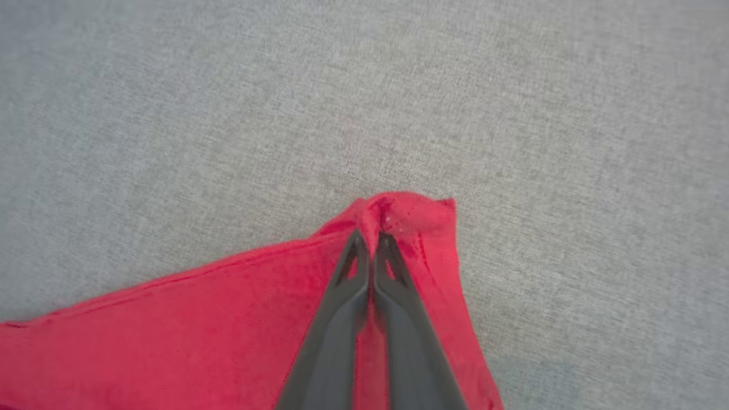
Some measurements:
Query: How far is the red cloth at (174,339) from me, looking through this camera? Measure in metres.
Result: 0.139 m.
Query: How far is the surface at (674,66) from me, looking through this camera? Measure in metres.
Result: 0.149 m.
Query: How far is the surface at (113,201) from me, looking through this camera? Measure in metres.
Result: 0.158 m.
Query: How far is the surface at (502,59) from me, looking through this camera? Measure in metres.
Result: 0.155 m.
